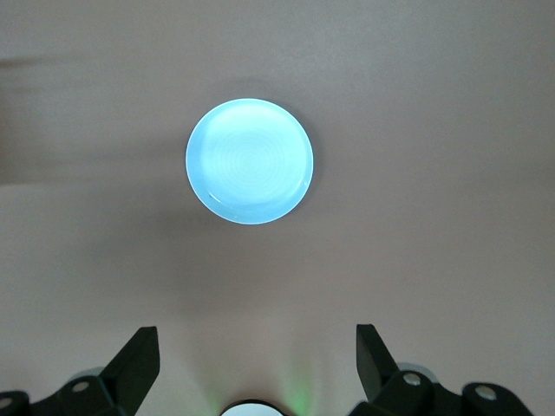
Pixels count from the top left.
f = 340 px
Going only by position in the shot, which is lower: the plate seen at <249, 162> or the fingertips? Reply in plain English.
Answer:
In the shot, the fingertips appear lower than the plate seen at <249, 162>.
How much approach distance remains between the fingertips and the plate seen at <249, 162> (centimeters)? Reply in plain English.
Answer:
For the fingertips to be even with the plate seen at <249, 162>, the arm must advance 35.2cm.
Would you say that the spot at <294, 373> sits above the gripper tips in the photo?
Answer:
No.
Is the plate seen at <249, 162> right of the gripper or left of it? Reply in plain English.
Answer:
Compared with the jaws, the plate seen at <249, 162> is off to the left.
